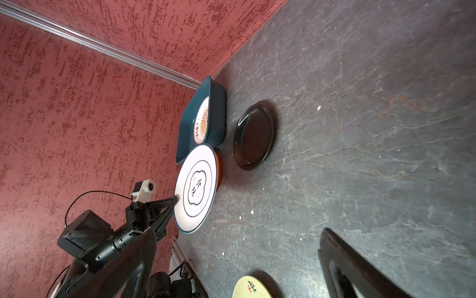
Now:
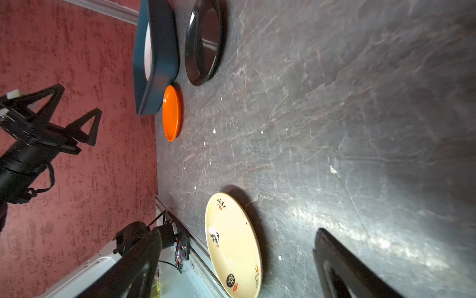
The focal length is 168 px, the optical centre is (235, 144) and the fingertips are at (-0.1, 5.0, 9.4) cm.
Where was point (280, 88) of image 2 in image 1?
[321, 211]
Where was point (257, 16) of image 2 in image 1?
[304, 144]
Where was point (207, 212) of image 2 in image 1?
[236, 289]
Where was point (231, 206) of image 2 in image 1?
[262, 293]
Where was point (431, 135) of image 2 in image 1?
out of view
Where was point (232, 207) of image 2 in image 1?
[262, 294]
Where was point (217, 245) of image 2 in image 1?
out of view
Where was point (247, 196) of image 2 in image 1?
[280, 291]
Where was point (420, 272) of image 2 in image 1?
out of view
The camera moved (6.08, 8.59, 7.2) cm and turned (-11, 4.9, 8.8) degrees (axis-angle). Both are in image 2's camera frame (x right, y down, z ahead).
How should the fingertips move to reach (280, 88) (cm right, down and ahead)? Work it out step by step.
Same point in image 1: (321, 211)
Lens distortion: small, but non-square pixels can throw off triangulation
Depth ≈ 19.6 cm
Right of the camera ≈ 5.3 cm
Down from the camera ≈ -6.2 cm
From the fingertips = (right, down, depth) - fingertips = (5.3, -6.2, 19.6) - (-0.1, 5.0, 9.4) = (5.4, -11.2, 10.2) cm
Between the fingers? no
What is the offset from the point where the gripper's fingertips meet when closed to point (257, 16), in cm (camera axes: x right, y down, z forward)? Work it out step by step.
Same point in image 1: (304, 144)
Lens distortion: small, but non-square pixels can throw off triangulation
Depth ≈ 22.1 cm
Right of the camera ≈ 3.0 cm
Down from the camera ≈ -15.9 cm
From the fingertips = (right, down, depth) - fingertips = (3.0, -15.9, 22.1) - (-0.1, 5.0, 9.4) = (3.1, -20.9, 12.7) cm
Between the fingers? no
